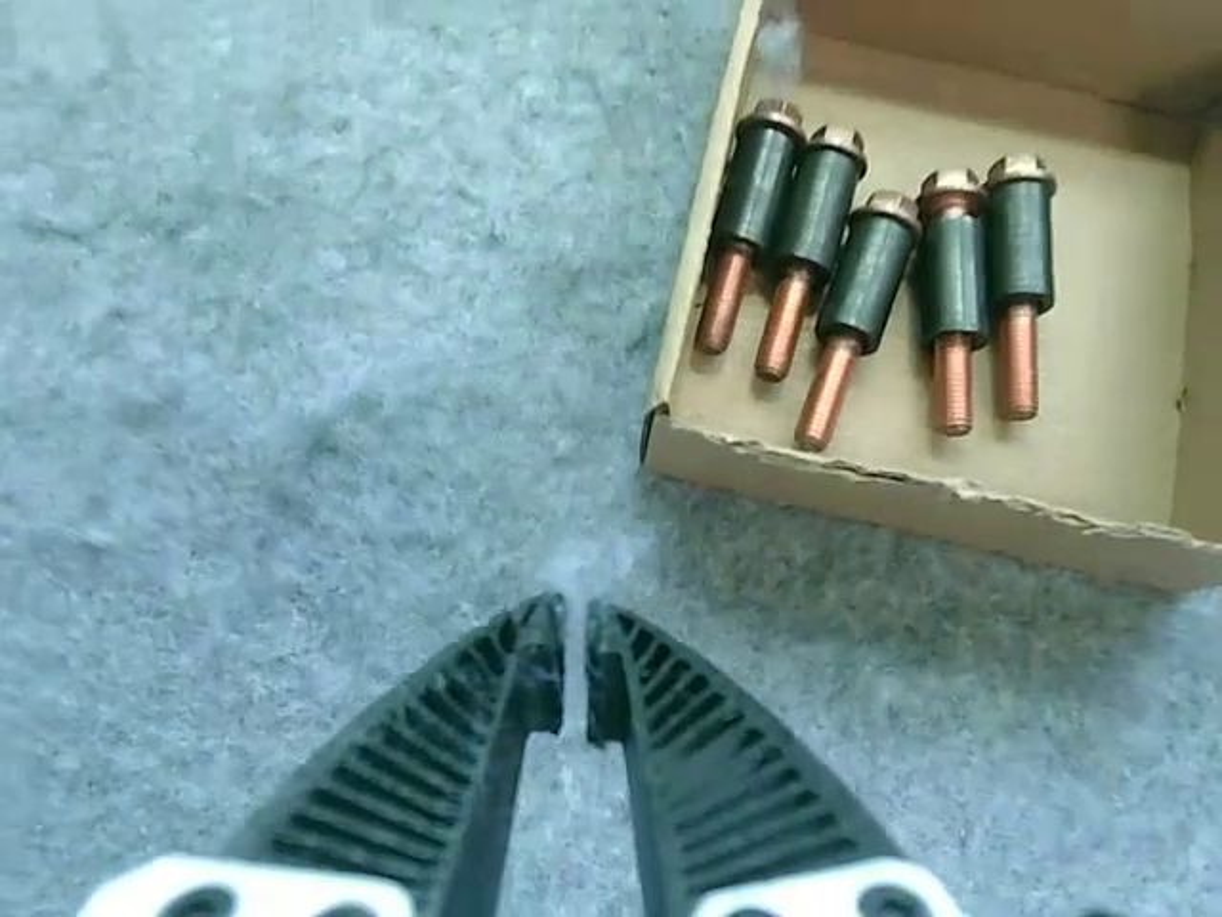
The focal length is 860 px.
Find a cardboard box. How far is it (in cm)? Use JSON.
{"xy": [1104, 488], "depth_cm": 23.7}
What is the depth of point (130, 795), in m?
0.207
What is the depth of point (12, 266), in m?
0.240
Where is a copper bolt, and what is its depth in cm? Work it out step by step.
Pixel: (778, 342)
Opposite edges: (768, 379), (802, 265)
Size in pixels = sqrt((802 - 768)**2 + (379 - 265)**2) = 119 px
True size ~ 3.4 cm
Depth = focal length * true size / size in pixels = 860 * 3.4 / 119 = 24.6 cm
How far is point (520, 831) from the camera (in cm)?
20.9
